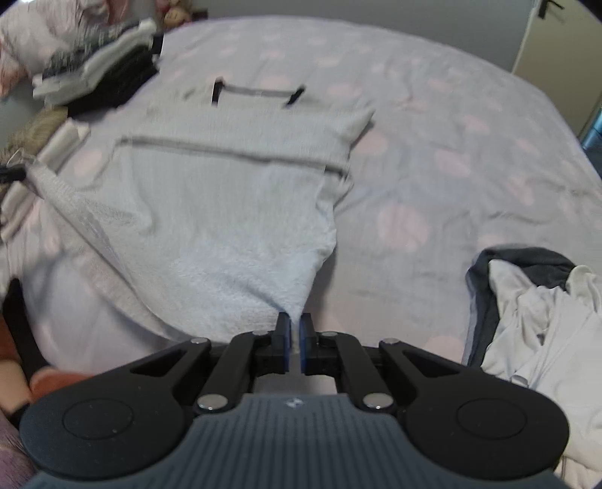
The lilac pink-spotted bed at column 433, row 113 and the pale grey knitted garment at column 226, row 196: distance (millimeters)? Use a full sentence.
The straight-line distance between the lilac pink-spotted bed at column 433, row 113 and the pale grey knitted garment at column 226, row 196 is 437 millimeters.
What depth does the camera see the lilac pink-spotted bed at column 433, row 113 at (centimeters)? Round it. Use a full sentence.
The distance from the camera to the lilac pink-spotted bed at column 433, row 113 is 47 centimeters.
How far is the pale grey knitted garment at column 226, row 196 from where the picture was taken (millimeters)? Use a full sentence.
The distance from the camera to the pale grey knitted garment at column 226, row 196 is 367 millimeters.
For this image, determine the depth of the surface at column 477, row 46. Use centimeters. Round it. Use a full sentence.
The depth of the surface at column 477, row 46 is 109 centimeters.
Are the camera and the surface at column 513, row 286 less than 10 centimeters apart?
no
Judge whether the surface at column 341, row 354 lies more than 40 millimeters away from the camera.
yes
